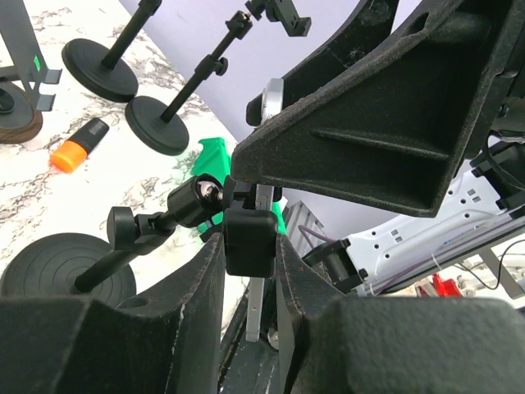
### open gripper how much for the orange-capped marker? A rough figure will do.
Best guess: 0.03 meters.

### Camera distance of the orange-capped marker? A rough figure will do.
Depth: 0.36 meters.

